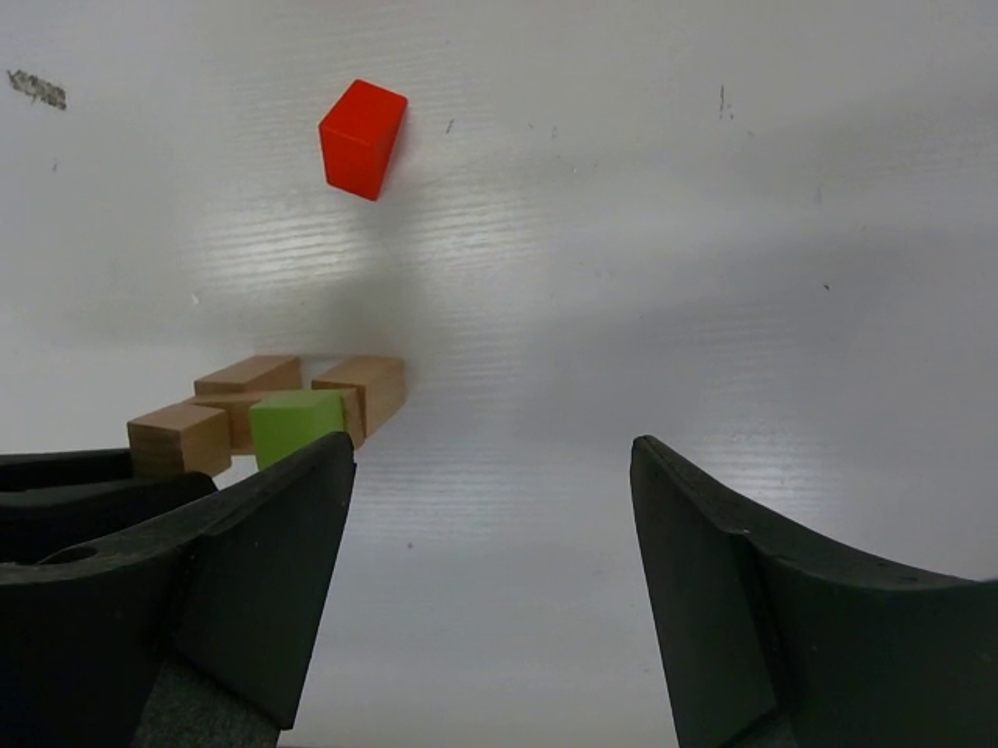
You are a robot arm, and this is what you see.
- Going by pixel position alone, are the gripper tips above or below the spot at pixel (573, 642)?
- above
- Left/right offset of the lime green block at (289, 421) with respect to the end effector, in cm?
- 7 cm to the left
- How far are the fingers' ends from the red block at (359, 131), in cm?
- 17 cm
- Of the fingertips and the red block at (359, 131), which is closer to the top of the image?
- the red block at (359, 131)
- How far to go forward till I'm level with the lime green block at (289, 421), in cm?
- 4 cm
